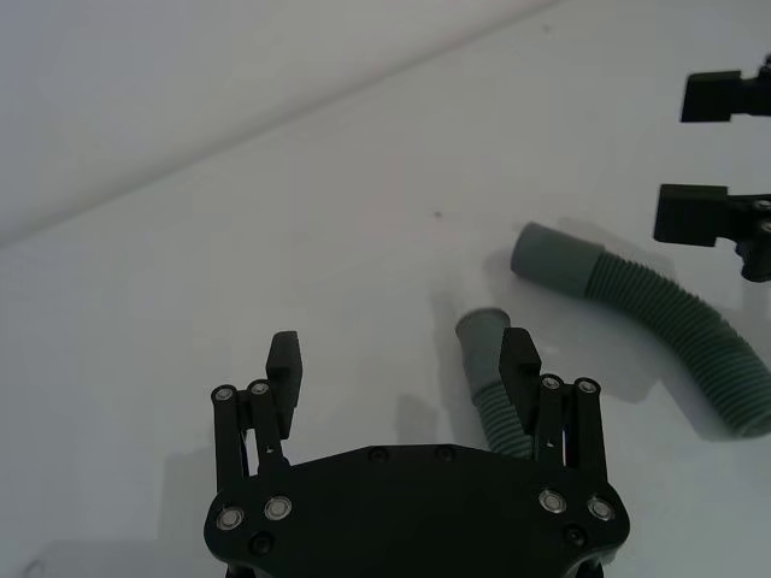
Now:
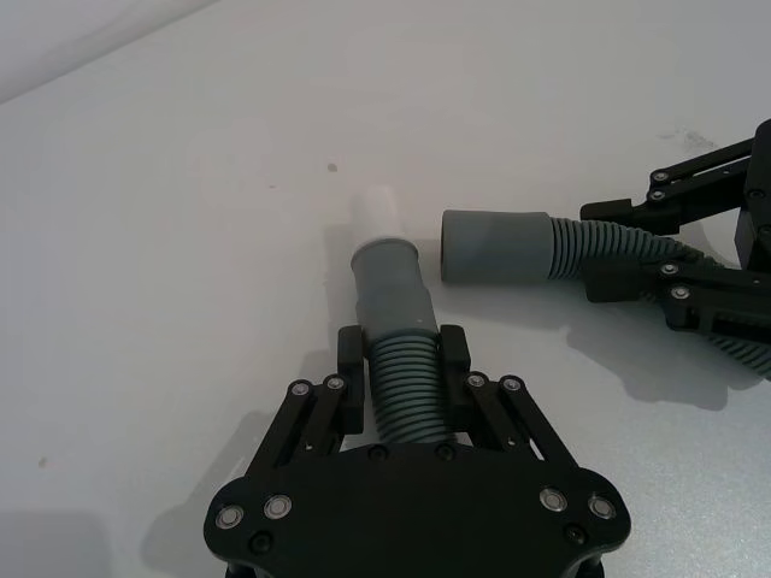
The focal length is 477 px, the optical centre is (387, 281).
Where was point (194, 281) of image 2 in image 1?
[358, 320]
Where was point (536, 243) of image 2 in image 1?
moved
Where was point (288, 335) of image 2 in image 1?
[414, 361]
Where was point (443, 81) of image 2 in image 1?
[550, 197]
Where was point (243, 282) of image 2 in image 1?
[389, 324]
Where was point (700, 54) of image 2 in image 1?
out of view
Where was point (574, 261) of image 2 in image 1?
moved
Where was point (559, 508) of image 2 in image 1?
on the gripper
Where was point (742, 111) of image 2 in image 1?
out of view
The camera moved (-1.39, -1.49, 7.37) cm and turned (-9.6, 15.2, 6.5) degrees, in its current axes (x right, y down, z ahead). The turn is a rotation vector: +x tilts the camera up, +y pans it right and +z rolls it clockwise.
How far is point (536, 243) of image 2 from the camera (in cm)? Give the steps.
Match in image 1: it moved, so can't triangulate
Depth ≈ 14.5 cm
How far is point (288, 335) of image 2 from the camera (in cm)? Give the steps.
Match in image 1: (414, 361)
Lens distortion: small
With the camera's turn undone = (414, 361) rotated by (9.6, -15.2, -6.5) degrees = (291, 284)
Shift in y = 284 − 335 = -51 px
Pixels from centre = 284 − 281 = 3 px
Depth = (focal length × move down − pixels from centre × move ahead) / shift = (477 × (-1.49) − 3 × 7.37) / (-51) = (-710.73 − 22.11) / (-51) = -732.84 / (-51) = 14.4 cm
